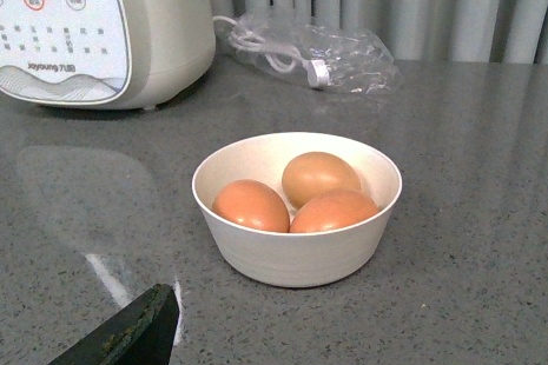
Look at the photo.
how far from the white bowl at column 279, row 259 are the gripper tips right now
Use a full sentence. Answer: Measured at the fingertips, my distance to the white bowl is 0.136 meters.
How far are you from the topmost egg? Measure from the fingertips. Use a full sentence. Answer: The straight-line distance between the gripper tips and the topmost egg is 0.192 meters.
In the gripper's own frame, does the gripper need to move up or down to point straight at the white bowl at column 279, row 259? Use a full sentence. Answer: To aim directly at the white bowl at column 279, row 259, the end effector must shift, in its own frame, down.
